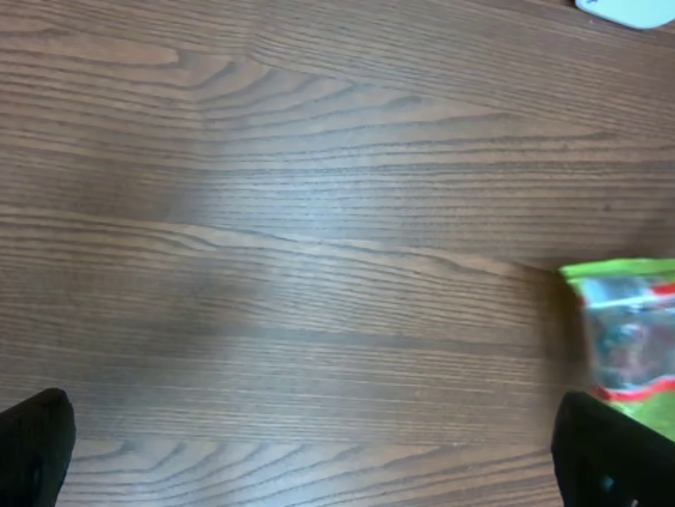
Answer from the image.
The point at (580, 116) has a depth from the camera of 40.7 cm.
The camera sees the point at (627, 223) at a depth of 42.6 cm.
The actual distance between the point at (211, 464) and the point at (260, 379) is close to 7.5 cm.
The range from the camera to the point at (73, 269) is 30.8 cm.
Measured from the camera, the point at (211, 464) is 34.2 cm away.
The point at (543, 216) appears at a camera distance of 40.3 cm.
